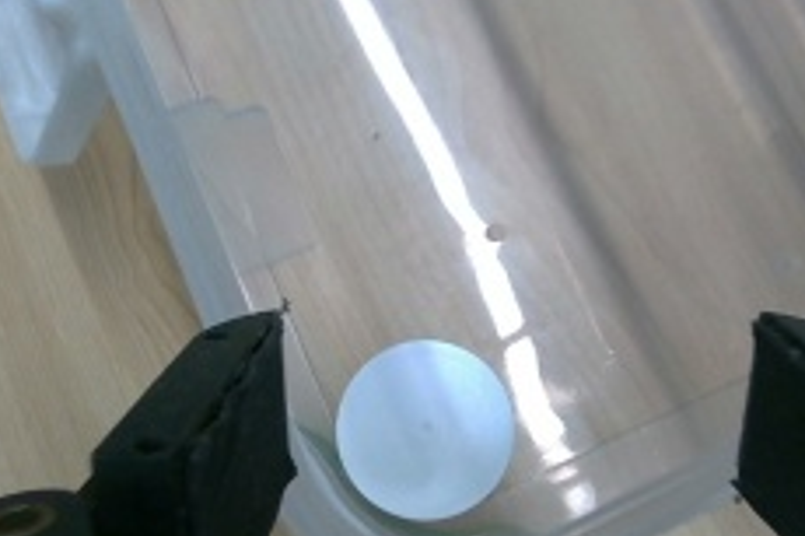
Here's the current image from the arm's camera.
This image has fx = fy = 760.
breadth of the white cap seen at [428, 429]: 0.05 metres
